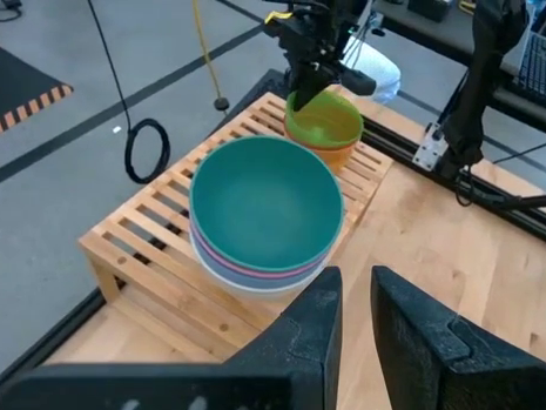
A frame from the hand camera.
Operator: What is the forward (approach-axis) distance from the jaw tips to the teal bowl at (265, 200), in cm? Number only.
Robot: 30.3
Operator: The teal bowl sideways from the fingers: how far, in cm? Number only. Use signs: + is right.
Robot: -7.6
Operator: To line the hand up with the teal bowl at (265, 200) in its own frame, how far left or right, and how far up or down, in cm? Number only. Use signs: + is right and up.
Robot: -7.6, -7.2
